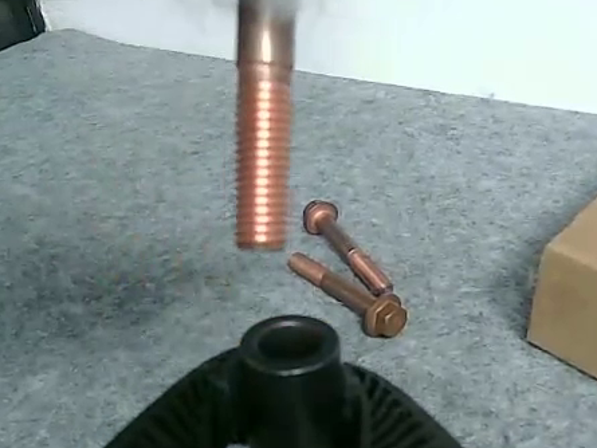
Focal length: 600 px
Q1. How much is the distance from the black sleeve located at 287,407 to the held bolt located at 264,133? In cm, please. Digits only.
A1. 4.9

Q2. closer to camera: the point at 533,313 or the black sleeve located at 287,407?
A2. black sleeve located at 287,407

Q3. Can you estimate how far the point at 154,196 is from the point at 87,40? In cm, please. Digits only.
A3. 36.0

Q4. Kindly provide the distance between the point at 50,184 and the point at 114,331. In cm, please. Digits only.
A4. 16.7

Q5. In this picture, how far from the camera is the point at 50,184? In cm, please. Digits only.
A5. 41.5

